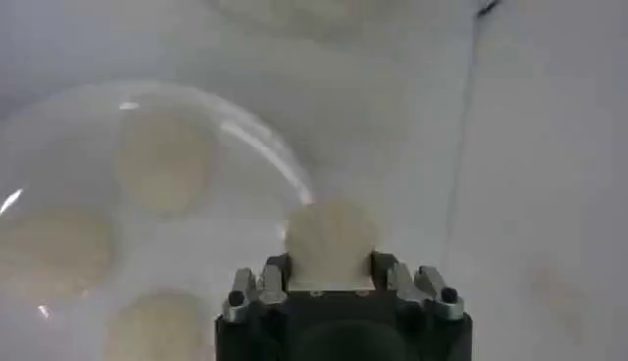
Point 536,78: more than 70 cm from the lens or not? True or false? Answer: false
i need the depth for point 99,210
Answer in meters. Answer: 0.280 m
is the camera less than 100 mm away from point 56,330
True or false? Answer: false
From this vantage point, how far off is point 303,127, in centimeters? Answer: 35.9 cm
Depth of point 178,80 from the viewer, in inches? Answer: 12.0 in
